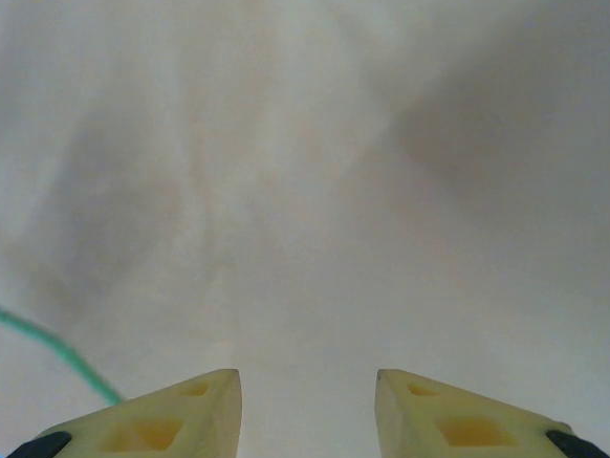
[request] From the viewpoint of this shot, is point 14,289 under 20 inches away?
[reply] Yes
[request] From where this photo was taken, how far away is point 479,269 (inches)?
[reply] 6.5 inches
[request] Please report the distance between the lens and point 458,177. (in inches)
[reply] 6.1 inches
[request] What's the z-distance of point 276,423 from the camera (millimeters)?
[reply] 250 millimeters
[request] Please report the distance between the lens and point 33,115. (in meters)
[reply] 0.250 meters
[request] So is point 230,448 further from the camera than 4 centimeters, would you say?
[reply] Yes
